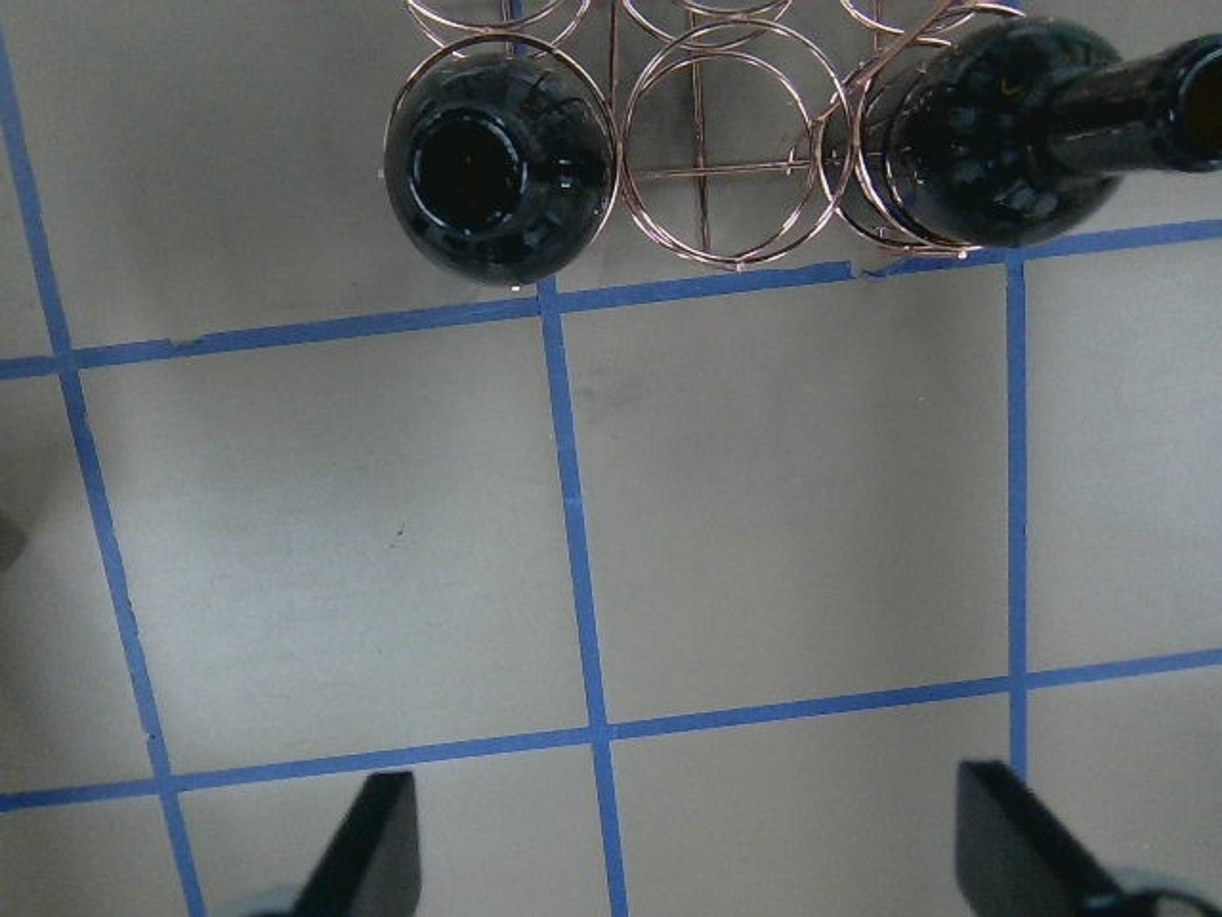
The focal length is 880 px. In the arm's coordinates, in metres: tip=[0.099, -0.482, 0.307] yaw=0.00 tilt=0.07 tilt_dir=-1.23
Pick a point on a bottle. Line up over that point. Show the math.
Bottle: pixel (499, 170)
Where the gripper would land: (625, 476)
Error right in the image ≈ -0.034 m
Error up in the image ≈ 0.115 m
Image right, in the arm's axes = (cos(yaw), sin(yaw)) = (cos(0.00), sin(0.00)) = (1.000, 0.000)
Image up, in the arm's axes = (-sin(yaw), cos(yaw)) = (0.000, 1.000)
Move = error right * image right + error up * image up = -0.034 * (1.000, 0.000) + 0.115 * (0.000, 1.000) = (-0.034, 0.115) m
New position = tip + move = (0.099, -0.482) + (-0.034, 0.115) = (0.065, -0.367) m
Length of the move = sqrt((-0.034)^2 + 0.115^2) = 0.120 m
Already lined up (within 0.02 m)? 0.120 >= 0.02, so no
